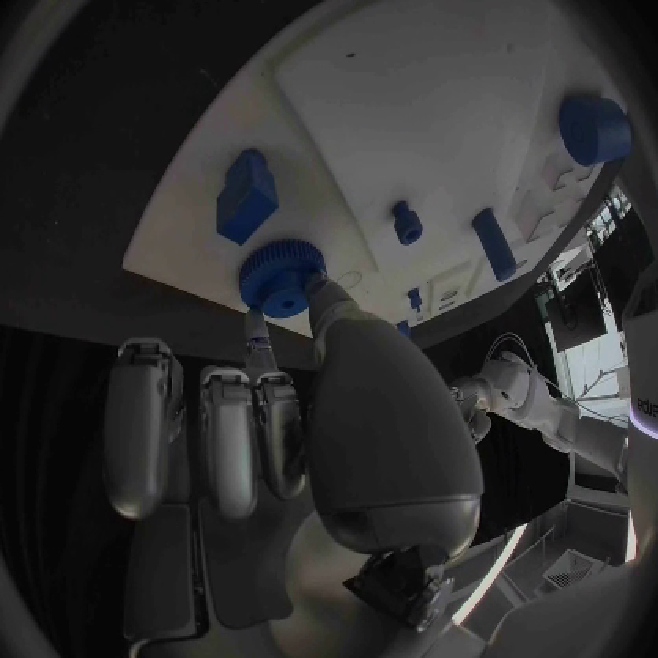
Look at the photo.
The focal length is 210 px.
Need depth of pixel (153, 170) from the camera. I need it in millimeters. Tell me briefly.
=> Estimated at 62 millimetres.
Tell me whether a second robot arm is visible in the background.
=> Yes, on the right.
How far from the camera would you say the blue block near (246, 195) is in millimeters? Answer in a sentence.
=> It's roughly 61 millimetres from the lens.
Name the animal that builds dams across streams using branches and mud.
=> The beaver builds dams across streams using branches and mud.
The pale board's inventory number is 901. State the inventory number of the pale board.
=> The pale board's inventory number is 901.
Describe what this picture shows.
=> A robotic hand is touching a blue toothed wheel on a pale board that holds several other blue parts, with another robot arm in the background.
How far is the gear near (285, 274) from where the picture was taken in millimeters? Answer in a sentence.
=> The gear near (285, 274) sits about 124 millimetres away.
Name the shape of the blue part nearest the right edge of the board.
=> A cylinder
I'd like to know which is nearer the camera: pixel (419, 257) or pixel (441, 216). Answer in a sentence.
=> Pixel (441, 216) is nearer the lens.
